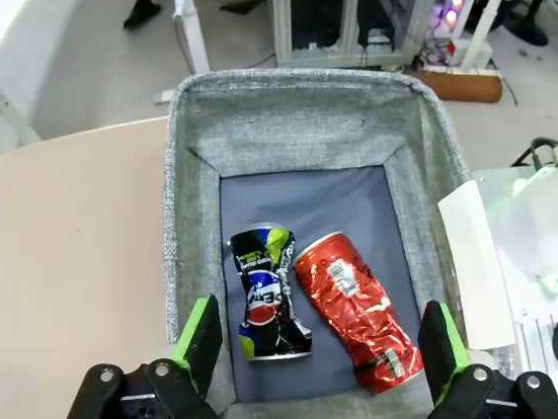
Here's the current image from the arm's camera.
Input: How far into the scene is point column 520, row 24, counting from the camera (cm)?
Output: Estimated at 167.1 cm.
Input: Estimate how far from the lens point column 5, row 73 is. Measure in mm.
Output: Approximately 1319 mm.
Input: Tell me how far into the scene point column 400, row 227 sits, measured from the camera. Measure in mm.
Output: Around 322 mm.
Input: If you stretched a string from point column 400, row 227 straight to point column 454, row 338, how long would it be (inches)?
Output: Around 8.7 in.
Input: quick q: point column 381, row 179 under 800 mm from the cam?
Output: Yes
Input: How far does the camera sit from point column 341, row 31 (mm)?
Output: 1246 mm from the camera.
